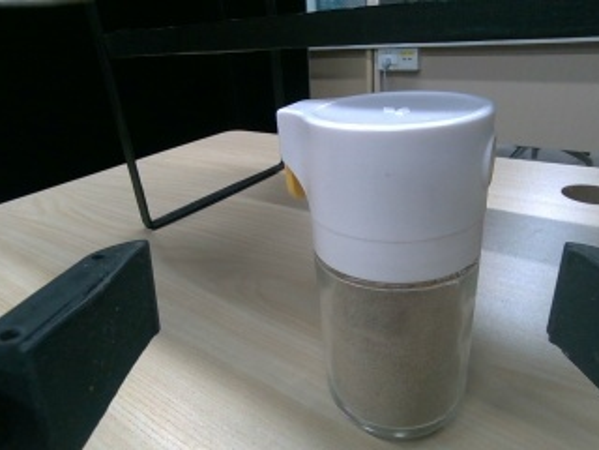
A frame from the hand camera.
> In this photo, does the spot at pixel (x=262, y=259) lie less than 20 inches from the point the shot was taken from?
Yes
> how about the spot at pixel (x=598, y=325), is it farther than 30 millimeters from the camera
Yes
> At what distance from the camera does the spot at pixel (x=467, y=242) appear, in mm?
~128 millimeters
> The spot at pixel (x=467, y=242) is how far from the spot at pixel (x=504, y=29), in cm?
~8.4 centimeters
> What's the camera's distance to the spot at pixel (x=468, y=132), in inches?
~4.3 inches
